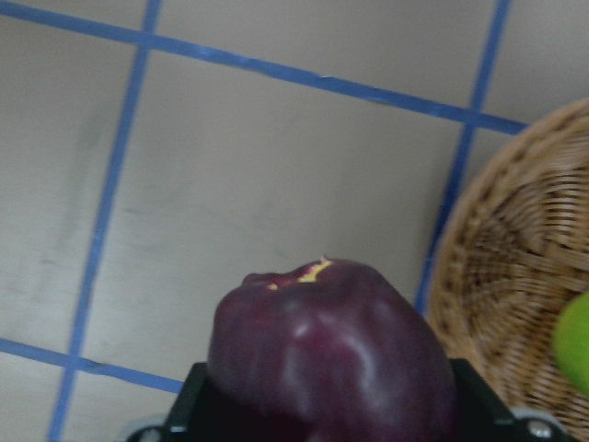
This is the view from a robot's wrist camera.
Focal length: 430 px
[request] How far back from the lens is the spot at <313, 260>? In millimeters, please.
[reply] about 307 mm
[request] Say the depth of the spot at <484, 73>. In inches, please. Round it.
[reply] about 12 in
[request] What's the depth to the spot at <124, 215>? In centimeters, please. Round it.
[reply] about 31 cm
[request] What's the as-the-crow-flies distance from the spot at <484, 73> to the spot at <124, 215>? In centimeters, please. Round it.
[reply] about 27 cm
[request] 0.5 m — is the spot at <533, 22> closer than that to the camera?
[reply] yes
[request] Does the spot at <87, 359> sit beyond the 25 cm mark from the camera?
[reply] yes
